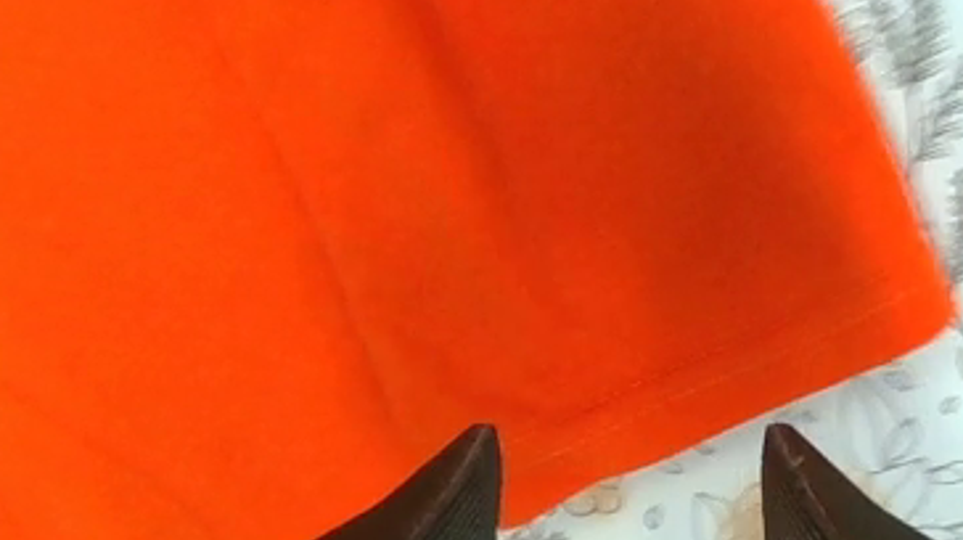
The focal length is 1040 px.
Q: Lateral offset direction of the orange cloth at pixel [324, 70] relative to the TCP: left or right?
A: The orange cloth at pixel [324, 70]? left.
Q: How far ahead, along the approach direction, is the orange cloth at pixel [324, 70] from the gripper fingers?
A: 0.088 m from the fingertips.
